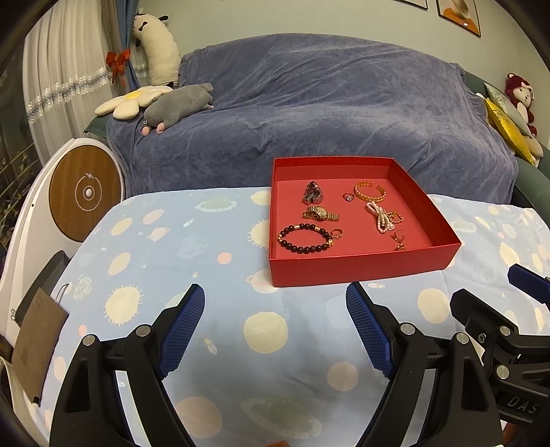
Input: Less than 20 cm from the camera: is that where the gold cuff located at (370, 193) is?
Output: Nope
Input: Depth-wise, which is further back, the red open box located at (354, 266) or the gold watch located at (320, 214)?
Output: The gold watch
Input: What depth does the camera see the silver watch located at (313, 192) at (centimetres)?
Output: 35.1 cm
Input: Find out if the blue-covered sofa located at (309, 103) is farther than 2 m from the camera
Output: Nope
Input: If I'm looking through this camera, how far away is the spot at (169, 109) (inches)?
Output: 32.8 in
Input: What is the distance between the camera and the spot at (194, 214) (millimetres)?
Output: 347 mm
